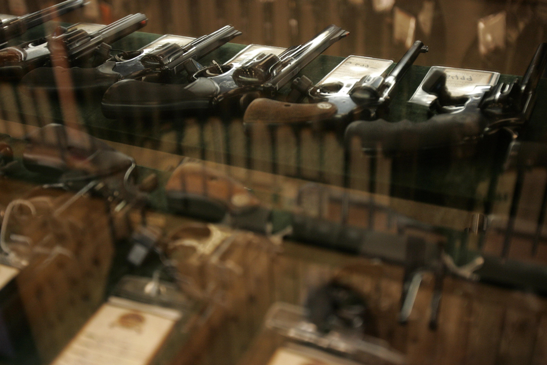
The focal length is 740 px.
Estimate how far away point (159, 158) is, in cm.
72.4
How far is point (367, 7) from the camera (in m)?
0.715
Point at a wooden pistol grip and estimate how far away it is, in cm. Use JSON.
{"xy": [287, 112], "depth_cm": 69.1}
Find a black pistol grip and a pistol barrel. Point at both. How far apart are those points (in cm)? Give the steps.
Black pistol grip: at (417, 133), depth ~ 65.0 cm
Pistol barrel: at (306, 53), depth ~ 79.7 cm
Offset in the image plane ~ 13.2 cm
Depth offset = 79.7 - 65.0 = 14.7 cm
Distance = sqrt(offset in the image plane**2 + depth offset**2) = sqrt(13.2**2 + 14.7**2) = 19.8 cm
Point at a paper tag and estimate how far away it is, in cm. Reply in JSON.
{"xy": [457, 83], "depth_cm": 74.0}
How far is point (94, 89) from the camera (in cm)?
80.7
